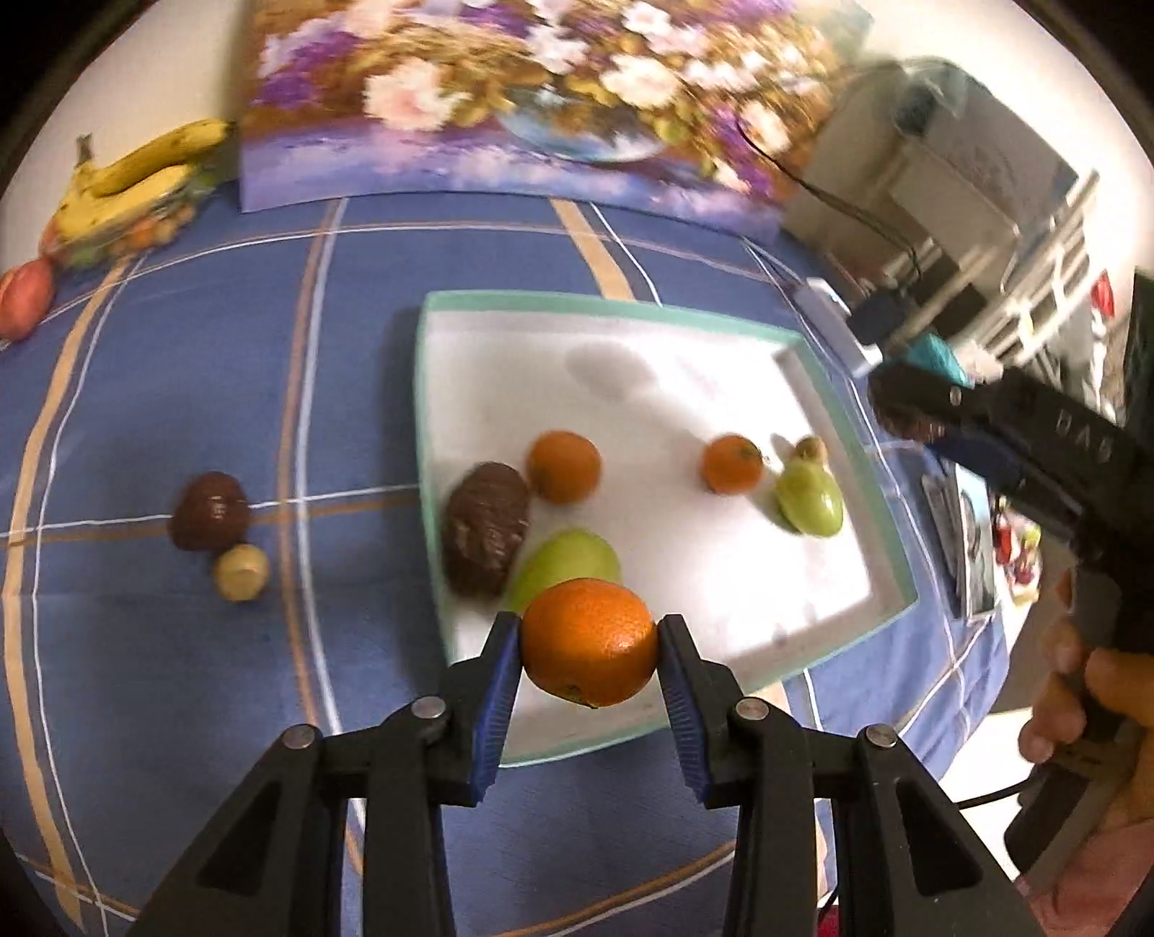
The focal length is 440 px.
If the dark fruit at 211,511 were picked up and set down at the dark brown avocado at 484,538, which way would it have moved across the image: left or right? right
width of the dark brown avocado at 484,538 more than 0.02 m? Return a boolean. true
